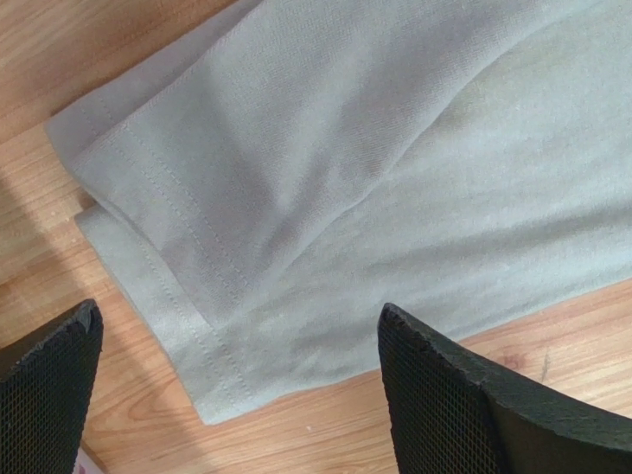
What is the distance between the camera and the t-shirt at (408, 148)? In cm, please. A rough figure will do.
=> It's 21 centimeters away.
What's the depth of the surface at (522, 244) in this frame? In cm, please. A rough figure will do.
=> About 23 centimeters from the camera.
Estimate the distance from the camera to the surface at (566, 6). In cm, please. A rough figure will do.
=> That's 19 centimeters.
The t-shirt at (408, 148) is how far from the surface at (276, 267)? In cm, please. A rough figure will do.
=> Around 7 centimeters, point to point.
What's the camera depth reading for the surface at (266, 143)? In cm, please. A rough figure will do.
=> 20 centimeters, roughly.
